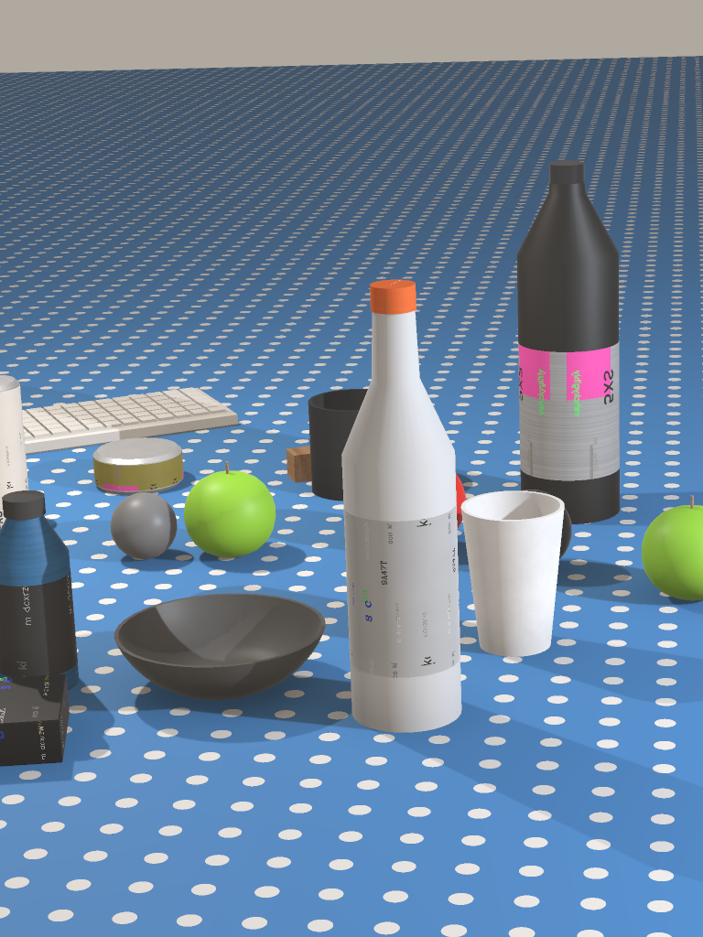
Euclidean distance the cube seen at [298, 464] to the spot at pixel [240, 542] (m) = 0.25
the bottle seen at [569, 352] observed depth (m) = 1.83
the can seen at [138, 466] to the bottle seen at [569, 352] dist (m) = 0.43
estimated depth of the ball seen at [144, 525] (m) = 1.79
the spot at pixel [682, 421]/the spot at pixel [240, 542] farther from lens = spot at pixel [682, 421]
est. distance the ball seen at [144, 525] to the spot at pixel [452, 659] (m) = 0.43
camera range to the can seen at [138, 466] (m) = 2.00
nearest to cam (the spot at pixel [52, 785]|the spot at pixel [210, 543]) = spot at pixel [52, 785]
